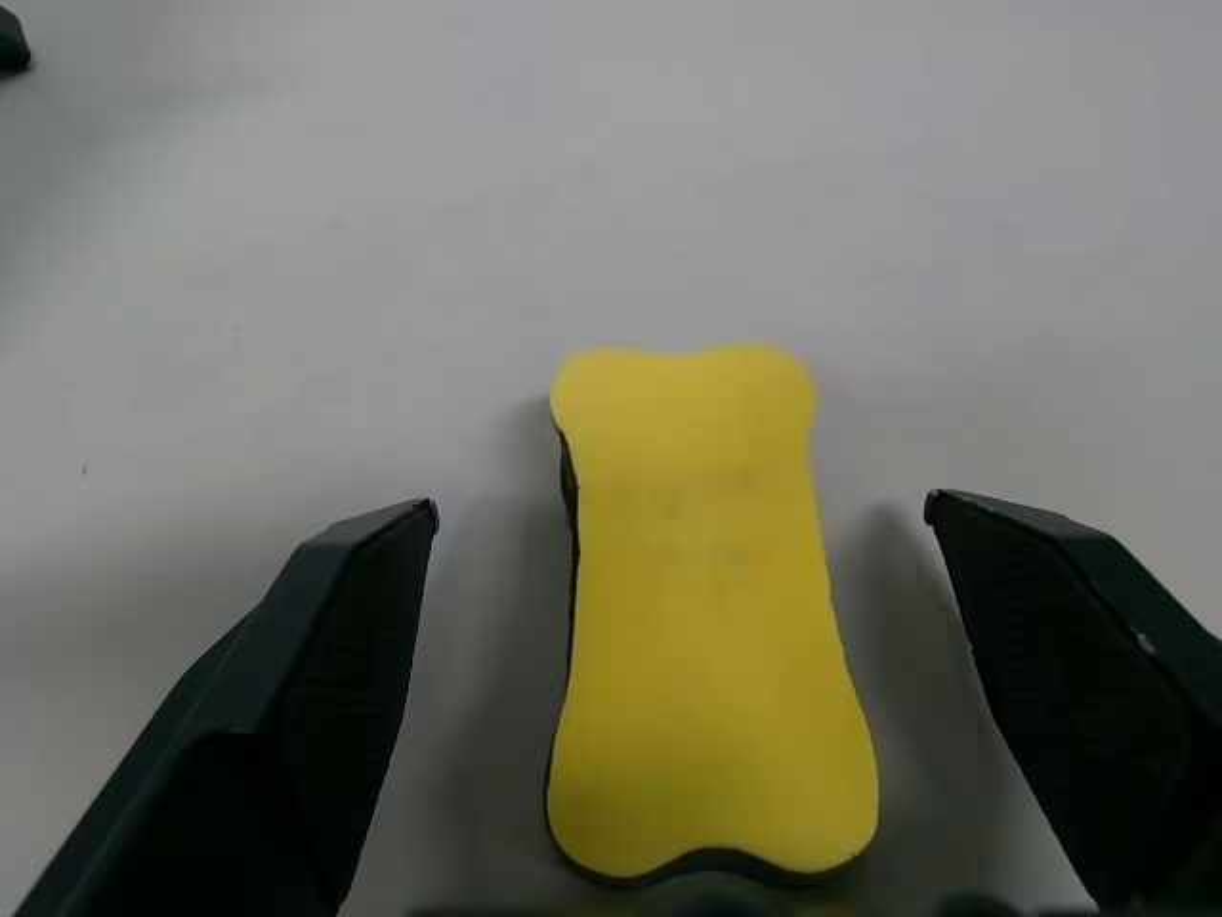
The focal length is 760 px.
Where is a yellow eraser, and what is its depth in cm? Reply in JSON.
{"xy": [715, 749], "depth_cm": 8.1}
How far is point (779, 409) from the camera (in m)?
0.107
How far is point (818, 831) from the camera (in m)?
0.077
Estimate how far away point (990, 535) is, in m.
0.085
